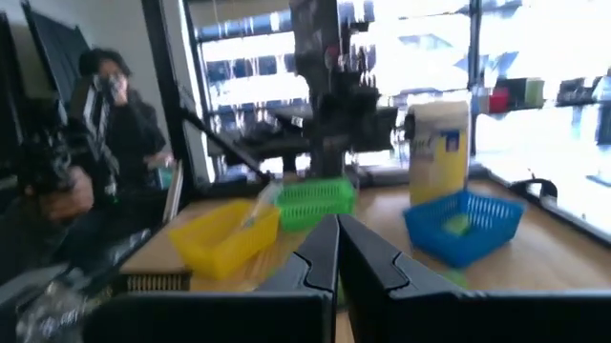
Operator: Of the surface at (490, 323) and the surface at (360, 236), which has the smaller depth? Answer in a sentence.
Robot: The surface at (490, 323) is nearer the lens.
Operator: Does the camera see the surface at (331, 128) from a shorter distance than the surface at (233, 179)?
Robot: yes
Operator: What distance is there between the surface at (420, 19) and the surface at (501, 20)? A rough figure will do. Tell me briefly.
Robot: Looks like 31 inches.
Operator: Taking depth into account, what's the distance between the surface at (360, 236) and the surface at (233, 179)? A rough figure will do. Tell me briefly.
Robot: Best guess: 31 inches.
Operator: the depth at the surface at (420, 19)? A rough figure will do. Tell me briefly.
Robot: Depth: 124 inches.
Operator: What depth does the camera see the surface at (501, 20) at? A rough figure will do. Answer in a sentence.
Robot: It's about 121 inches away.
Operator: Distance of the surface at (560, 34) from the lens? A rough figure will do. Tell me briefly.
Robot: Maybe 120 inches.
